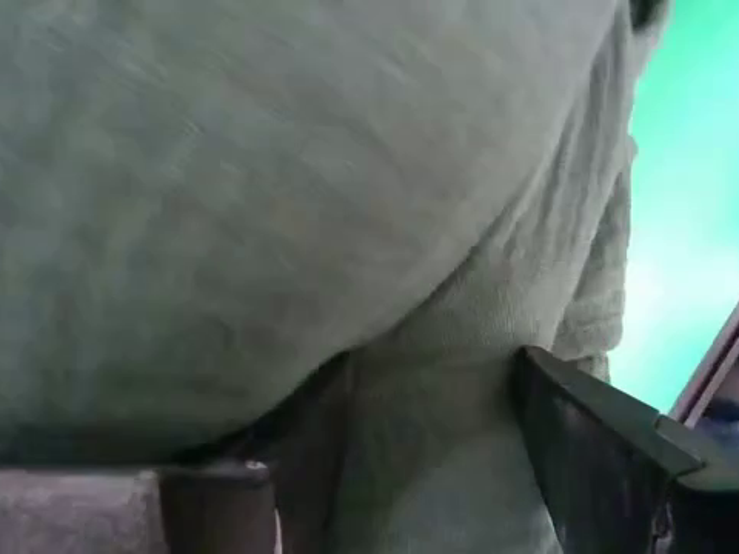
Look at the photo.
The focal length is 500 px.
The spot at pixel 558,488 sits 8.2 centimeters from the camera.
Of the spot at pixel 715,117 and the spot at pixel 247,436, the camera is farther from the spot at pixel 715,117.
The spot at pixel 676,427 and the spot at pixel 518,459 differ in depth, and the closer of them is the spot at pixel 676,427.
